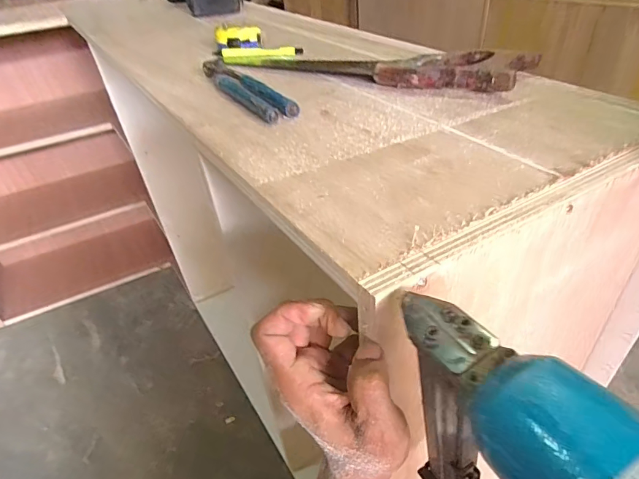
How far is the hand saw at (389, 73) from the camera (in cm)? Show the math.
Edge pixels: (251, 66), (537, 66)
Actual span across the view ~ 36.1 cm
Apparent span = 537 - 251 = 286 px
Focal length ~ 420 px
Distance from the camera = focal length * actual span / apparent span = 420 * 36.1 / 286 = 53.0 cm
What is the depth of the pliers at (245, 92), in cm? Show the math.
Edge pixels: (203, 63), (294, 118)
Actual span across the view ~ 12.8 cm
Apparent span = sqrt((294 - 203)**2 + (118 - 63)**2) = 106 px
Distance from the camera = focal length * actual span / apparent span = 420 * 12.8 / 106 = 50.7 cm
